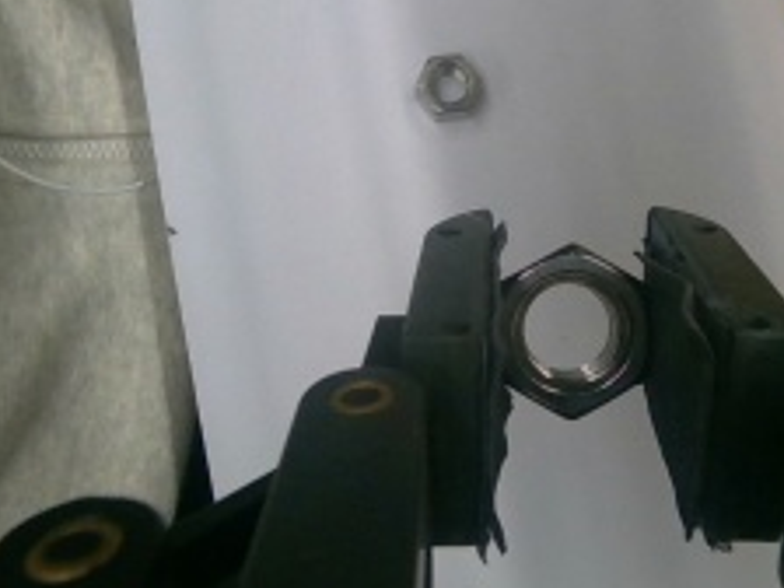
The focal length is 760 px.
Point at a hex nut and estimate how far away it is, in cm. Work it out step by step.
Location: (449, 82)
Opposite edges: (418, 85), (481, 85)
Span in the image = 481 - 418 = 63 px
Physical span ~ 2.2 cm
Distance from the camera = focal length * physical span / span in the image = 760 * 2.2 / 63 = 26.5 cm
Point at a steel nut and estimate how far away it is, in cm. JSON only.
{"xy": [568, 386], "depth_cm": 9.0}
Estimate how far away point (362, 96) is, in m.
0.271
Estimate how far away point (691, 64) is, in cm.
28.7
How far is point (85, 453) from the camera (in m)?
0.281
